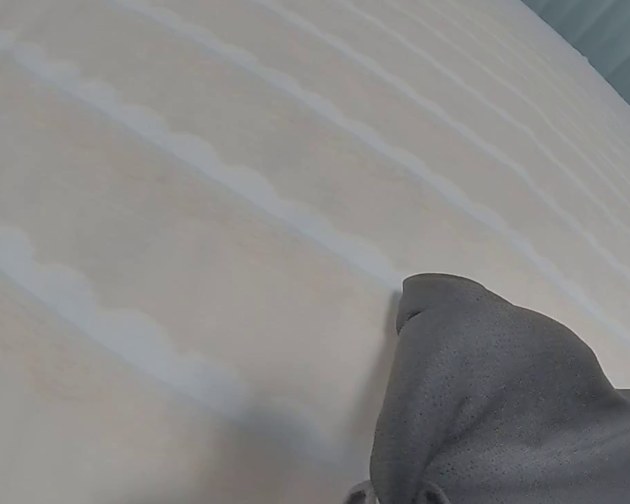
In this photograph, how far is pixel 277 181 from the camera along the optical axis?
16.0 cm

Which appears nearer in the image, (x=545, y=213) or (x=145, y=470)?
(x=145, y=470)

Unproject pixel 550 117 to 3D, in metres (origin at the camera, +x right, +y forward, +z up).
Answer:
(0.261, 0.346, 0.167)

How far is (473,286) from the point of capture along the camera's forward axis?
0.14 m

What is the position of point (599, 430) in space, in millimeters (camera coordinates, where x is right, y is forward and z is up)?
(137, 124, -86)

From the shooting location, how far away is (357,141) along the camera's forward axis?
0.631ft

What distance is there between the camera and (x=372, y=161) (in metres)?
0.19

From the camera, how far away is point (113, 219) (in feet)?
0.42

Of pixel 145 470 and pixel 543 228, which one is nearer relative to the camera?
pixel 145 470

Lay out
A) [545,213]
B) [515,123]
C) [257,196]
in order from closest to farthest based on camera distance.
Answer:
[257,196]
[545,213]
[515,123]

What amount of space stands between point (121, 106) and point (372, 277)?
0.451 feet

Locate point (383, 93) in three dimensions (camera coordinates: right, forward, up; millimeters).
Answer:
(42, 228, 106)

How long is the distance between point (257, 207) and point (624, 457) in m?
0.22

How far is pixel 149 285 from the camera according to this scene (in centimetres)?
11.9

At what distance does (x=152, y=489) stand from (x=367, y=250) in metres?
0.12

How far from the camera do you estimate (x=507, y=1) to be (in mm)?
705

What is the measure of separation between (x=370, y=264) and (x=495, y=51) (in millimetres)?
397

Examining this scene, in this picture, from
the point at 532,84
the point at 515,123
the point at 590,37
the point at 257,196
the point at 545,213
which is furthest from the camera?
the point at 590,37

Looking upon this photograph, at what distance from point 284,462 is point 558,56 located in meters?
0.86

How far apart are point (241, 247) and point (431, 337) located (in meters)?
0.08

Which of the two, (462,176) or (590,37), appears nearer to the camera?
(462,176)

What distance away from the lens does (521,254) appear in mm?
194

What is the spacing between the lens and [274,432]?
0.11 m
